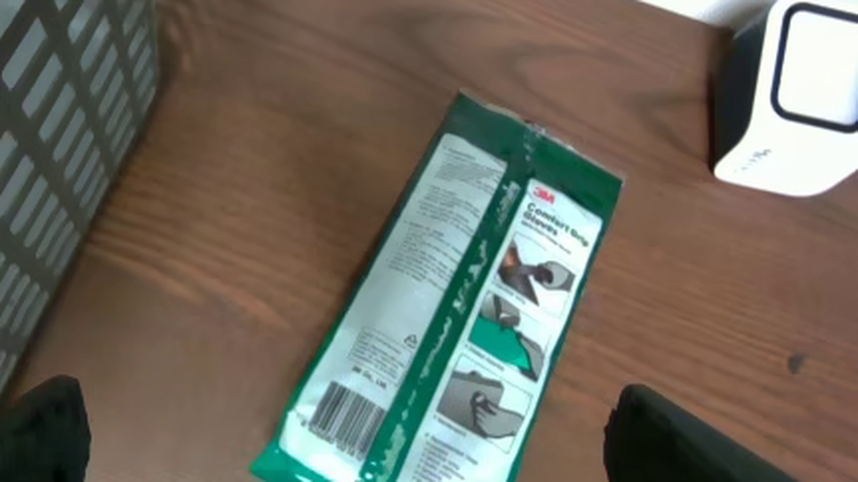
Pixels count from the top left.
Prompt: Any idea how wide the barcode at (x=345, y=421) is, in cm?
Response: 3.4 cm

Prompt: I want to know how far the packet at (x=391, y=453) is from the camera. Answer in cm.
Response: 36.2 cm

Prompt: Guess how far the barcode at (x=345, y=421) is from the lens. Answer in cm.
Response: 36.6 cm

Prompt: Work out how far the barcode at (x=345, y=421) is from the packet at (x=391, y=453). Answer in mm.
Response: 31 mm

